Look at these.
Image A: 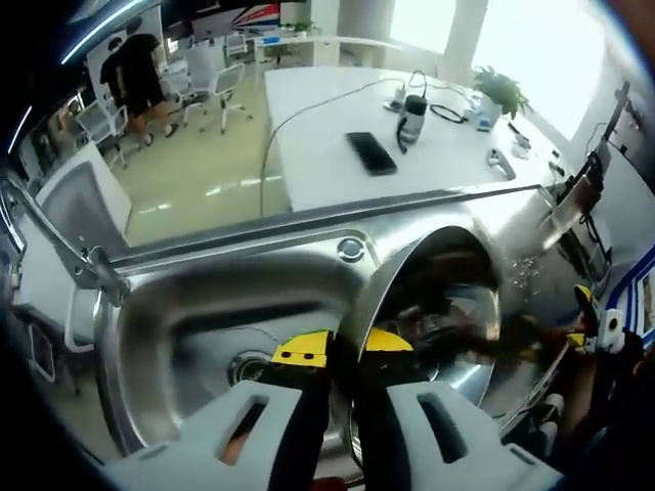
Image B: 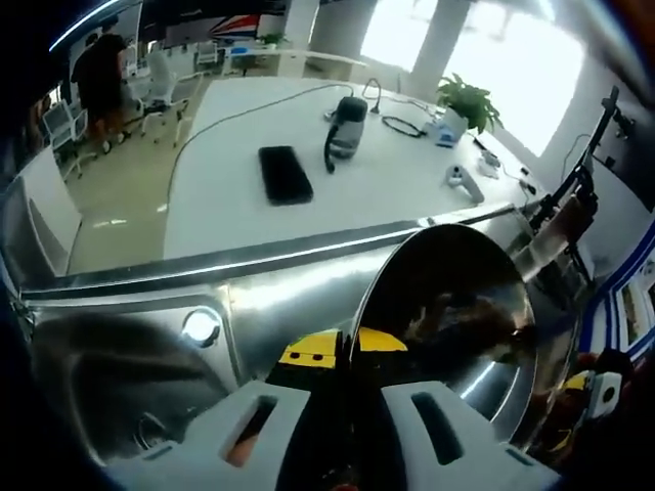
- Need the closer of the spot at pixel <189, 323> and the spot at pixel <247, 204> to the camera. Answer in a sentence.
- The spot at pixel <189, 323> and the spot at pixel <247, 204> differ in depth, and the closer of them is the spot at pixel <189, 323>.
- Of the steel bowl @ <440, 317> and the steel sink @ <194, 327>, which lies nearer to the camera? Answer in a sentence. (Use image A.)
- Of the steel bowl @ <440, 317> and the steel sink @ <194, 327>, the one in front from the camera's view is the steel bowl.
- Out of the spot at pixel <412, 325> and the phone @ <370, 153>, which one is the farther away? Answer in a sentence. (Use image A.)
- Seen from the camera, of the spot at pixel <412, 325> and the phone @ <370, 153> the further one is the phone @ <370, 153>.
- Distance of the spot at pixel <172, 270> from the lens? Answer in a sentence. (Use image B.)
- Measured from the camera, the spot at pixel <172, 270> is 0.174 m away.
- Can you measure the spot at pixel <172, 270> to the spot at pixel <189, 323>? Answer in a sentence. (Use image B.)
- A straight line from the spot at pixel <172, 270> to the spot at pixel <189, 323> would be 0.057 m long.
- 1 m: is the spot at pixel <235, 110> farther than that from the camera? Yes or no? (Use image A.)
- yes
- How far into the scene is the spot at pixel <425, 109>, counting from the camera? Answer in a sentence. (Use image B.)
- The depth of the spot at pixel <425, 109> is 1.140 m.
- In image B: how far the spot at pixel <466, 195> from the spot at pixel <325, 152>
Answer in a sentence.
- In the real scene, the spot at pixel <466, 195> and the spot at pixel <325, 152> are separated by 0.397 m, point to point.
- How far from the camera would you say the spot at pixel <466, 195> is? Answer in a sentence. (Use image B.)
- Seen from the camera, the spot at pixel <466, 195> lies at a depth of 0.517 m.
